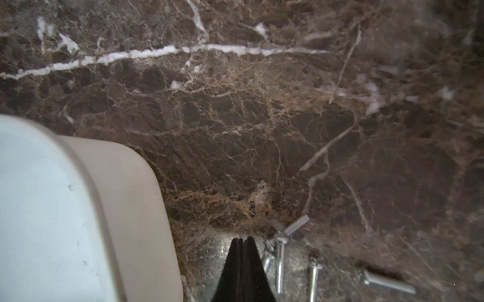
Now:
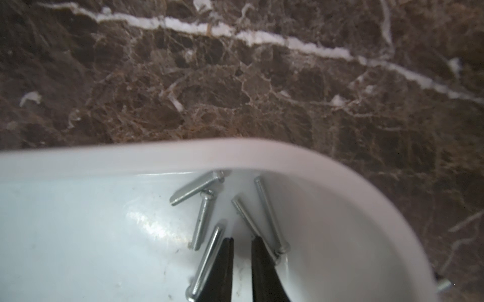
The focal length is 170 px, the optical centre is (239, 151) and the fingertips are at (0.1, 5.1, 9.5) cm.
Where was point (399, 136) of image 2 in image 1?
[231, 98]
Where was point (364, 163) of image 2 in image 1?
[208, 127]
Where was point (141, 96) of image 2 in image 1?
[47, 119]
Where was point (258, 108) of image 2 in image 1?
[121, 106]
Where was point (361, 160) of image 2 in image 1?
[205, 126]
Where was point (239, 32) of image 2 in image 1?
[98, 58]
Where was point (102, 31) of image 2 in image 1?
[20, 85]
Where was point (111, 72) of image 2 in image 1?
[29, 108]
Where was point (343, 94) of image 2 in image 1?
[178, 78]
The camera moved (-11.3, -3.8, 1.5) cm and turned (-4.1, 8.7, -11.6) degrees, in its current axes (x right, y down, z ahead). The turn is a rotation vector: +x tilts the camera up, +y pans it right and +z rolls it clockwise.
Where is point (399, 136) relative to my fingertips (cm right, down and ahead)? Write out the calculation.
In image 1: (231, 98)
Lens distortion: small
Without the rotation = (231, 98) rotated by (4.1, -8.7, 11.6) degrees = (217, 80)
Shift in x = 217 - 399 = -182 px
Pixels from centre = 217 - 239 = -22 px
Depth = (focal length * move right - pixels from centre * move ahead) / shift = (170 * (-11.3) - (-22) * 1.5) / (-182) = (-1921 - (-33)) / (-182) = -1888 / (-182) = 10.4 cm
Right of the camera = (x - centre x) * depth / focal length = (399 - 239) * 10.4 / 170 = 9.8 cm
Down from the camera = (y - centre y) * depth / focal length = (136 - 151) * 10.4 / 170 = -0.9 cm
Offset = (right, down, depth) - fingertips = (9.8, -0.9, 10.4) - (0.1, 5.1, 9.5) = (9.7, -6.0, 0.9) cm
If I closed now, would that point be between the fingertips? no
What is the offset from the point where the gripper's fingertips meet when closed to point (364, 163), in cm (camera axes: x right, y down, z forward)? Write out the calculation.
In image 1: (208, 127)
Lens distortion: small
Without the rotation = (208, 127) rotated by (4.1, -8.7, 11.6) degrees = (187, 105)
Shift in x = 187 - 364 = -177 px
Pixels from centre = 187 - 239 = -52 px
Depth = (focal length * move right - pixels from centre * move ahead) / shift = (170 * (-11.3) - (-52) * 1.5) / (-177) = (-1921 - (-78)) / (-177) = -1843 / (-177) = 10.4 cm
Right of the camera = (x - centre x) * depth / focal length = (364 - 239) * 10.4 / 170 = 7.6 cm
Down from the camera = (y - centre y) * depth / focal length = (163 - 151) * 10.4 / 170 = 0.7 cm
Offset = (right, down, depth) - fingertips = (7.6, 0.7, 10.4) - (0.1, 5.1, 9.5) = (7.5, -4.4, 0.9) cm
If I closed now, would that point be between the fingertips? no
